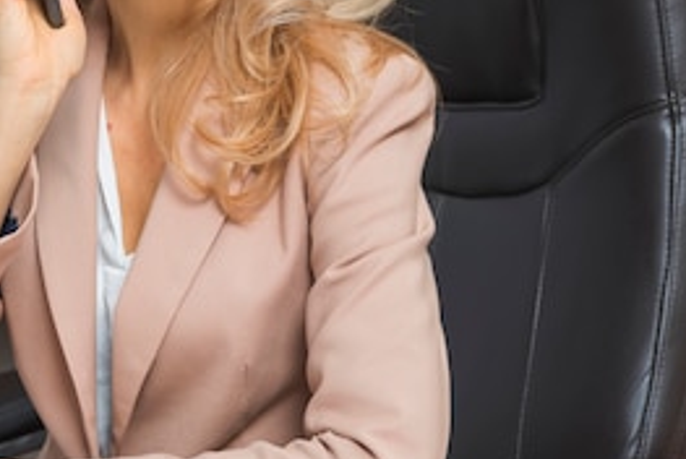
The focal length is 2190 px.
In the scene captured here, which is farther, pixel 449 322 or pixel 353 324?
pixel 449 322

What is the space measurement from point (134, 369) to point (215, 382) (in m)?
0.06

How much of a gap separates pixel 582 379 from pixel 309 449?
1.12ft

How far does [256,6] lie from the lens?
66.7 inches

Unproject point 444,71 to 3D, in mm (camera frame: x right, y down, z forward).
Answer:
(86, -134, 1859)

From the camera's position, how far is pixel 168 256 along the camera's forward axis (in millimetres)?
1617

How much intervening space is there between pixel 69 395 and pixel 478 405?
339 millimetres

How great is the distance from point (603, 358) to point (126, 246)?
1.25ft

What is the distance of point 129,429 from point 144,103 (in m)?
0.26

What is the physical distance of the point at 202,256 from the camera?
1618 mm

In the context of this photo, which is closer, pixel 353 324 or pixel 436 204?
pixel 353 324

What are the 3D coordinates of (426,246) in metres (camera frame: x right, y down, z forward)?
(0.06, 0.01, 1.71)

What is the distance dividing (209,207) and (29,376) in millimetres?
207

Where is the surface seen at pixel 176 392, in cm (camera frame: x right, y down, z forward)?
(-13, 12, 166)

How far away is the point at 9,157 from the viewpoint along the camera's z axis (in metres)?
1.64

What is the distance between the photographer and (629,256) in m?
1.71

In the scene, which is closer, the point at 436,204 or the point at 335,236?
the point at 335,236

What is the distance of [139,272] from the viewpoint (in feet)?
5.31

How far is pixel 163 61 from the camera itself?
174 centimetres

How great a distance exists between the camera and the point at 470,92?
1.85 meters

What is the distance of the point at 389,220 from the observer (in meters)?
1.59
